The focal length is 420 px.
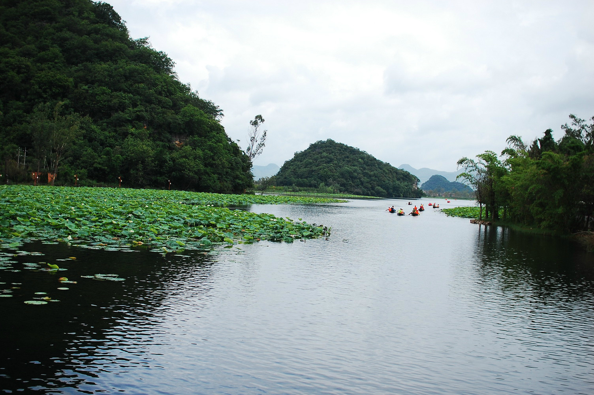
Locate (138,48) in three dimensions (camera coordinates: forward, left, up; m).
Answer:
(68.00, 25.73, 24.19)

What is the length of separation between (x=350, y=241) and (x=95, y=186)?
1359 inches

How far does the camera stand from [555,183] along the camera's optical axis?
21.7 metres

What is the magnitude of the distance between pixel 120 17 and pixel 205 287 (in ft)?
260

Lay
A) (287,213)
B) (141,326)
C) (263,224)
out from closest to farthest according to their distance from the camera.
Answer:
(141,326) < (263,224) < (287,213)

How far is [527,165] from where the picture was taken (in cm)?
2728

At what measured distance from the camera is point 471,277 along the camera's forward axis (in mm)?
11766

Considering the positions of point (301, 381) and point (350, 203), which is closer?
point (301, 381)

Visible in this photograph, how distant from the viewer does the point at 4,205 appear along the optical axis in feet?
47.9

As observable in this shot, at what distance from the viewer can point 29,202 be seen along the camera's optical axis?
637 inches

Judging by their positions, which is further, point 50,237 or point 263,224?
point 263,224

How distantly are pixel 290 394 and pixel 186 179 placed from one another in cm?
5046

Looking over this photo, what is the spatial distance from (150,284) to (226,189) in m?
48.7

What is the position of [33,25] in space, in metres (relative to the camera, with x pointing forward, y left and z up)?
(64.12, 40.38, 26.45)

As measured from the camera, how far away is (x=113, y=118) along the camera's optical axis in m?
53.8

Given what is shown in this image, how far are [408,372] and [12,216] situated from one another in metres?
13.4

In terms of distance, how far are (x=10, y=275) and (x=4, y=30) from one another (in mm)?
70548

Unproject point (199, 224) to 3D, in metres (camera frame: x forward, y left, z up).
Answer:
(16.27, 3.80, -1.05)

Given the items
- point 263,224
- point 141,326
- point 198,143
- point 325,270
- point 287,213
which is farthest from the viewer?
point 198,143

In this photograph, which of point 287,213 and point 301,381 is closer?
point 301,381

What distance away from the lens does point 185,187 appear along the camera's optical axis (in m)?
53.7

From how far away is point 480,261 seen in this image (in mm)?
14508

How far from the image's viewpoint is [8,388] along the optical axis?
13.6ft
